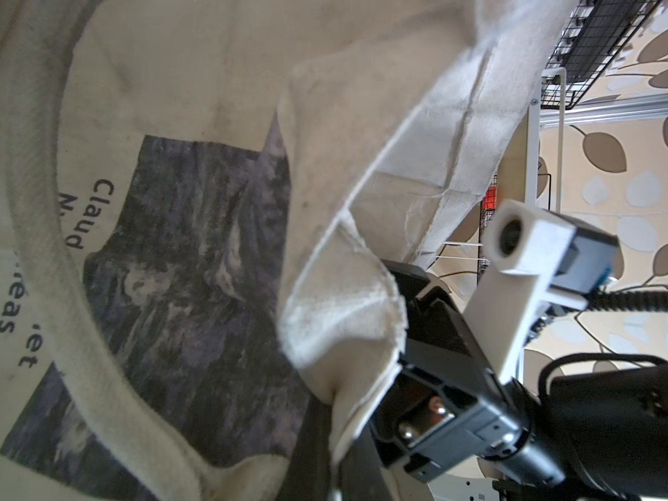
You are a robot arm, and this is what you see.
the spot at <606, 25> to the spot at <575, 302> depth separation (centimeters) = 14.0
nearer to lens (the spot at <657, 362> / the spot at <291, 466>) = spot at <291, 466>
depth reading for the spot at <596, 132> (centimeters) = 70.6
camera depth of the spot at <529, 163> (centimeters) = 34.4
